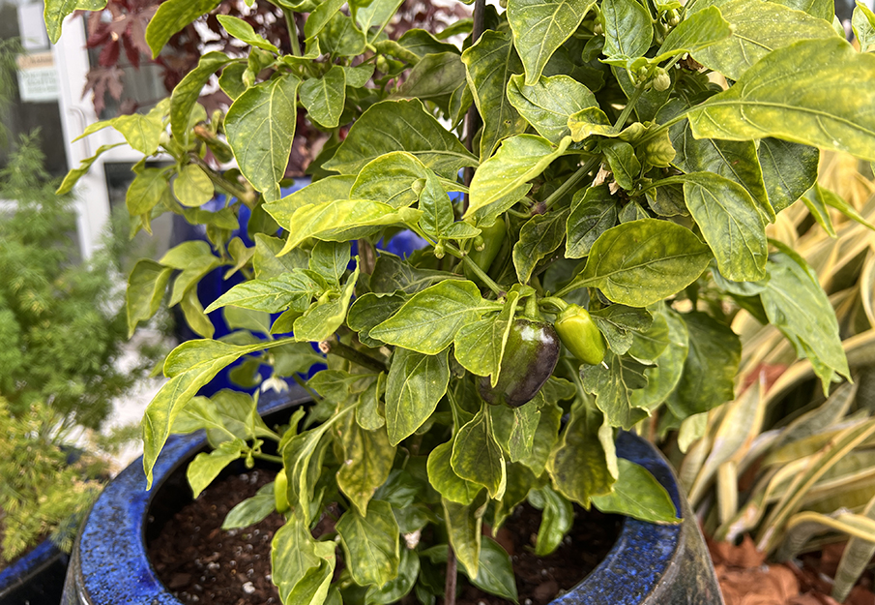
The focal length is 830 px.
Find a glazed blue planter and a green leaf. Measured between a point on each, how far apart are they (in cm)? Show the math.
Glazed blue planter: at (607, 585), depth: about 54.7 cm
Green leaf: at (401, 137), depth: about 49.4 cm
Difference across the image: about 31.3 cm
Depth difference = 54.7 - 49.4 = 5.3 cm
Total distance = sqrt(difference across the image^2 + depth difference^2) = sqrt(31.3^2 + 5.3^2) = 31.7 cm
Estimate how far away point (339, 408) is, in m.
0.55
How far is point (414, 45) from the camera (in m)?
0.56
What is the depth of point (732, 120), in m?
0.37
